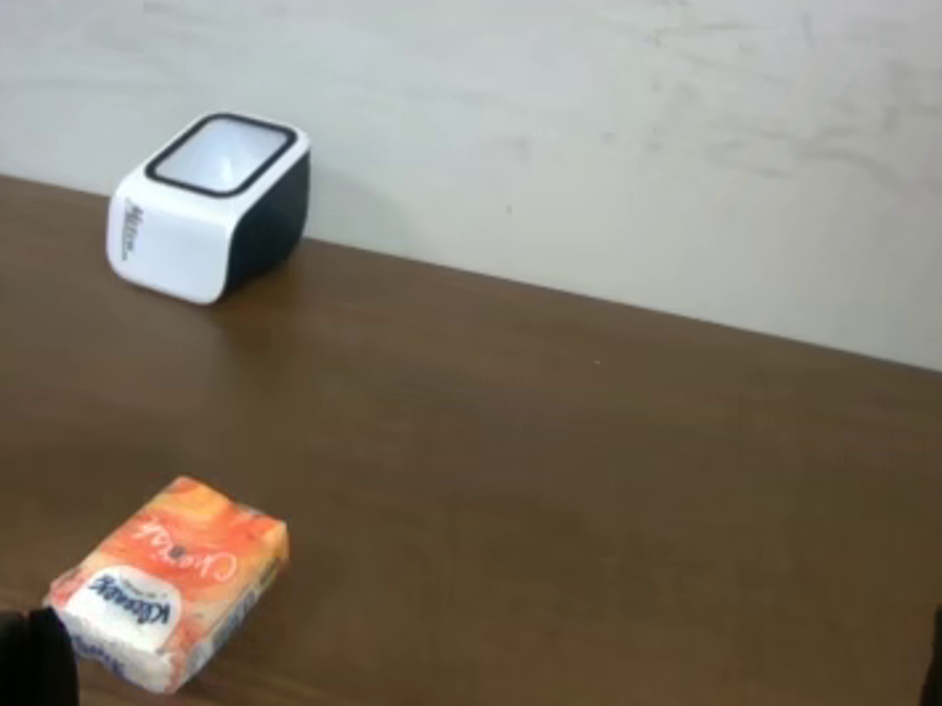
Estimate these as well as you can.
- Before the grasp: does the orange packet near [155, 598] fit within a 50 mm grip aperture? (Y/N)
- N
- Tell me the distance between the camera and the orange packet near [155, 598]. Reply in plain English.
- 292 mm.
